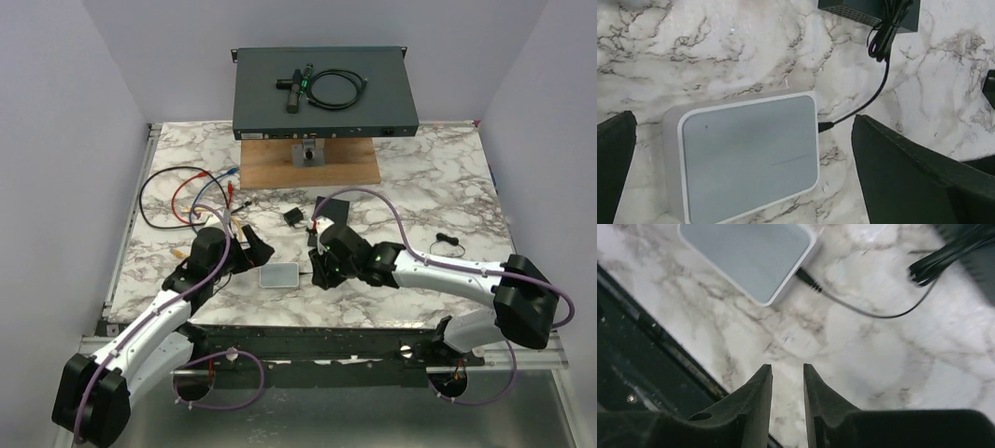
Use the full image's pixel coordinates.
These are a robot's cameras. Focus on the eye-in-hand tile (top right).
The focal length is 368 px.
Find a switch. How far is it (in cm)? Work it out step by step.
Pixel: (747, 157)
Edges: (733, 99), (750, 213)
Size in the image = sqrt((750 - 733)**2 + (213 - 99)**2) = 115 px
True size ~ 7.1 cm
Depth = focal length * true size / size in the image = 368 * 7.1 / 115 = 22.7 cm
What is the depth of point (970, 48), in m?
0.434
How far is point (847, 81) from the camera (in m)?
0.305
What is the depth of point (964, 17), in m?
0.422
